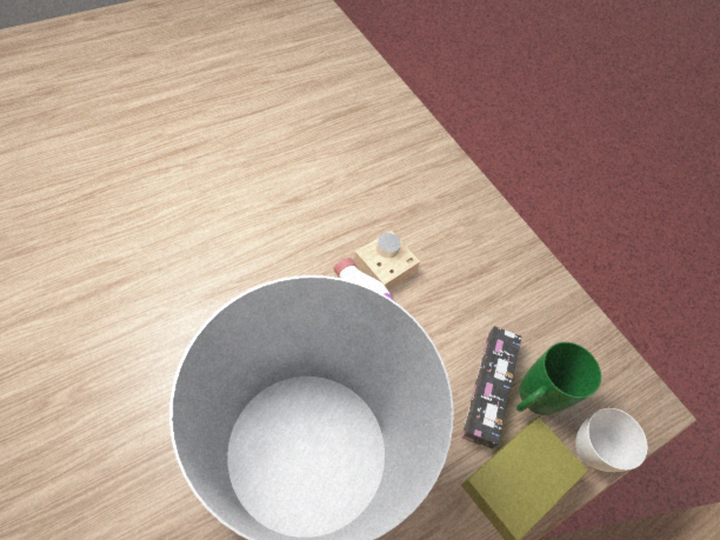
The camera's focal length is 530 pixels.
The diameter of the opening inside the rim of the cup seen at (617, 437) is 71 mm.
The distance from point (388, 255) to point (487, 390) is 225 mm.
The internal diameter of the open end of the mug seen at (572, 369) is 68 mm.
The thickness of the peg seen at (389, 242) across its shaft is 33 mm.
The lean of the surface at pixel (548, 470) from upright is 90°.
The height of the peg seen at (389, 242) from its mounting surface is 17 mm.
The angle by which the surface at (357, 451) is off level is 0°.
